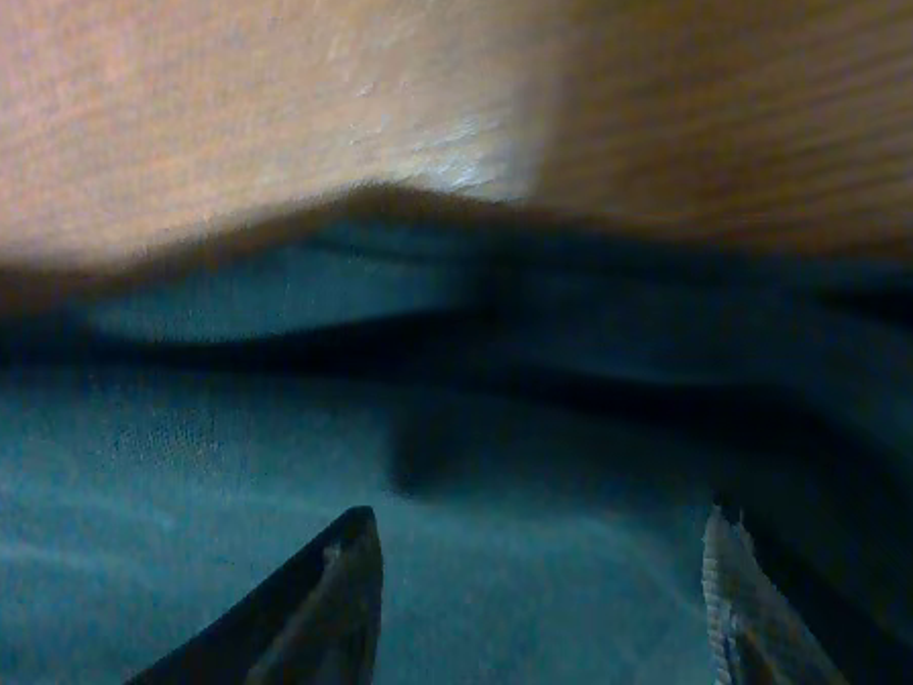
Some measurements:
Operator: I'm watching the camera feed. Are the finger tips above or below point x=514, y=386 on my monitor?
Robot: below
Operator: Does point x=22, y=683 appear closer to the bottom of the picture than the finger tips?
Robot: yes
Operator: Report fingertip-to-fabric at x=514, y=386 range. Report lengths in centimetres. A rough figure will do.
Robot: 4cm
